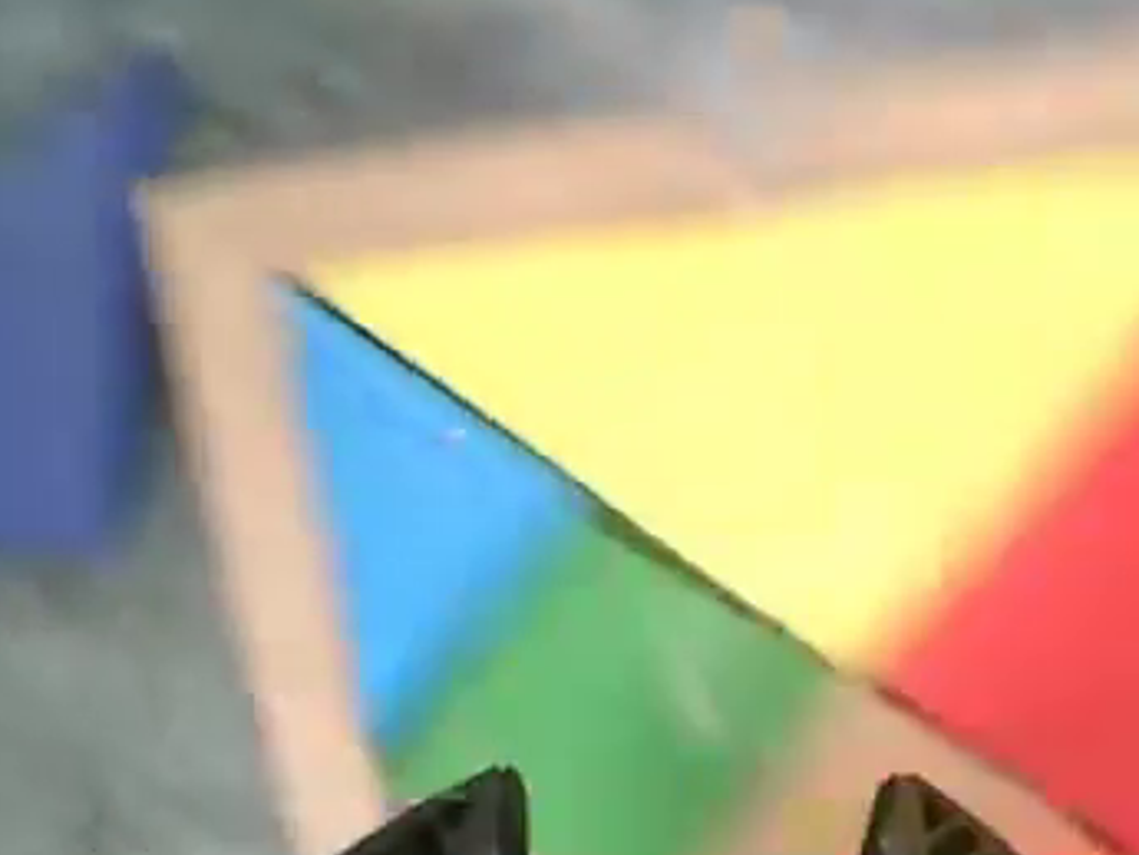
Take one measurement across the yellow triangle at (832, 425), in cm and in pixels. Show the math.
Actual size ~ 4.8 cm
Edge pixels: (798, 196), (868, 659)
Apparent size = sqrt((868 - 798)**2 + (659 - 196)**2) = 468 px
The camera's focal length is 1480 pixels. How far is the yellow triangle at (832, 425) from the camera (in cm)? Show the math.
Distance from the camera = focal length * actual size / apparent size = 1480 * 4.8 / 468 = 15.2 cm
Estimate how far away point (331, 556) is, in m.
0.15
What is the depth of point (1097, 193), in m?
0.14
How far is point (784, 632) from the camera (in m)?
0.15
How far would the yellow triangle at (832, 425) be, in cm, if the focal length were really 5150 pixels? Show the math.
Distance from the camera = focal length * actual size / apparent size = 5150 * 4.8 / 468 = 52.8 cm
